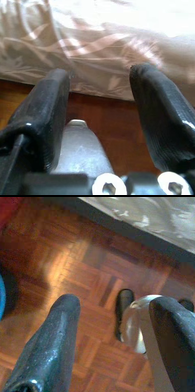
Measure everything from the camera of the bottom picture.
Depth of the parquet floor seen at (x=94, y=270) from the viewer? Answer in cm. Estimated at 62.6 cm.
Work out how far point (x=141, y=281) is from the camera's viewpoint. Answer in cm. Close to 64.1 cm.
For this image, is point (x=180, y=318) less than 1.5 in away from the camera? no
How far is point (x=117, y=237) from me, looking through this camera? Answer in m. About 0.613 m from the camera.
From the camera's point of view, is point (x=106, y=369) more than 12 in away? yes
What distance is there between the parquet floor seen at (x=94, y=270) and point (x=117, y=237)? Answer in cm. Approximately 14.9 cm.
